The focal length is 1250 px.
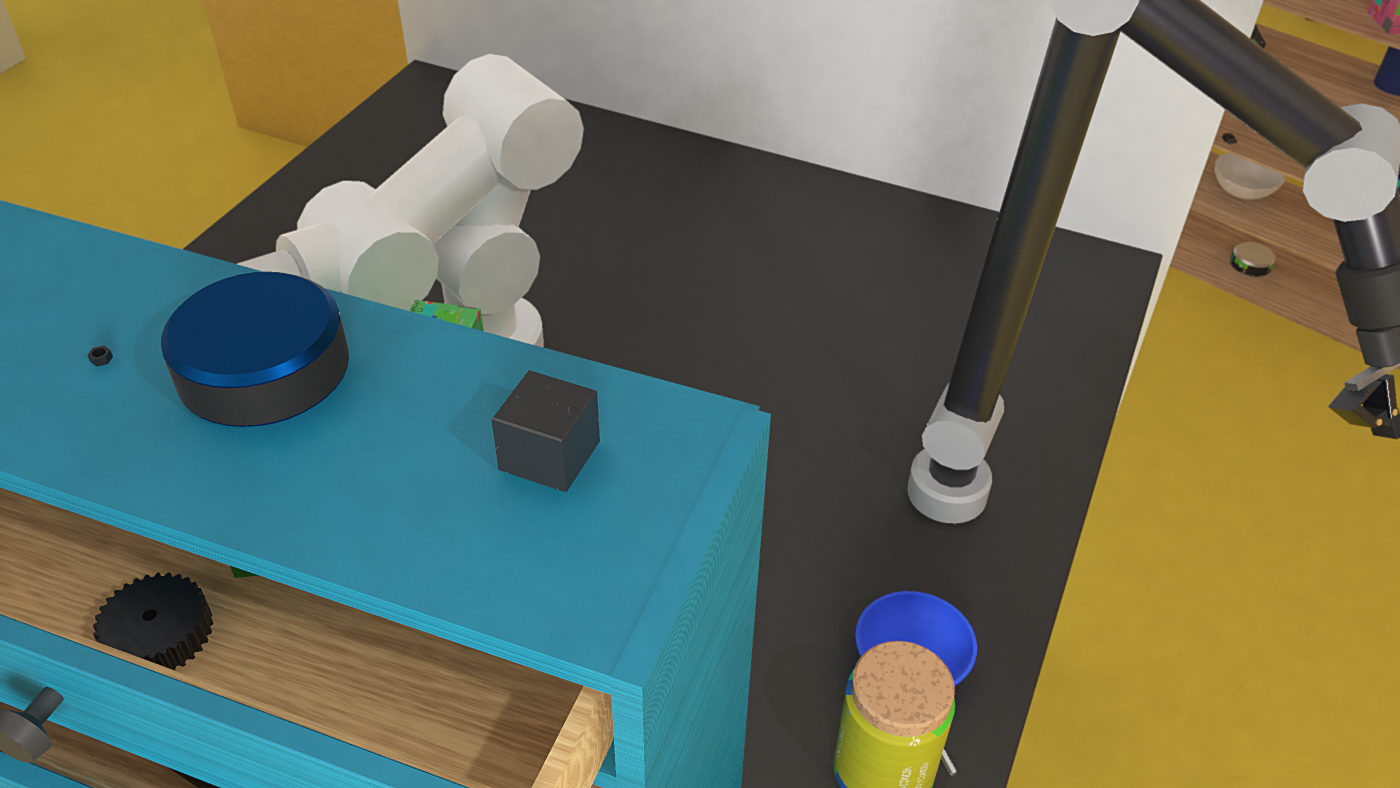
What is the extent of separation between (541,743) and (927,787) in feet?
1.423

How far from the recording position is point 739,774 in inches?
33.82

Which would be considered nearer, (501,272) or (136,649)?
(136,649)

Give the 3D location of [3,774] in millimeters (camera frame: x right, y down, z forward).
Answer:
(-326, 178, 585)

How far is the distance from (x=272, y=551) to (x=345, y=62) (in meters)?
2.366

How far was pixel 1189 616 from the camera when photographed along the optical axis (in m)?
2.021

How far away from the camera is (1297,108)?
31.73 inches

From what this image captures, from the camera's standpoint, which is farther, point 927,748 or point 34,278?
point 927,748

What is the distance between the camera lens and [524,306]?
1.284 metres

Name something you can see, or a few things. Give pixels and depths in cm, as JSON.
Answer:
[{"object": "can", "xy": [255, 348], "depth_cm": 60.0}, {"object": "cube", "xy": [546, 430], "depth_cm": 56.3}]

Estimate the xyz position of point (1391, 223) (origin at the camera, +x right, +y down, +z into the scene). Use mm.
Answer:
(460, -113, 832)

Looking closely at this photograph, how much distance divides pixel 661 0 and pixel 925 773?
965 mm

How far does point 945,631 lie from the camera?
1036 millimetres

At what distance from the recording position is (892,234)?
144.0 centimetres

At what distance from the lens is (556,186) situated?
58.93 inches

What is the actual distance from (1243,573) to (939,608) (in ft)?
4.161

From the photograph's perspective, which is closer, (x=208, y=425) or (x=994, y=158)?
(x=208, y=425)

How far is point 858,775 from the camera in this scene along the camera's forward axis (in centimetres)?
90.4
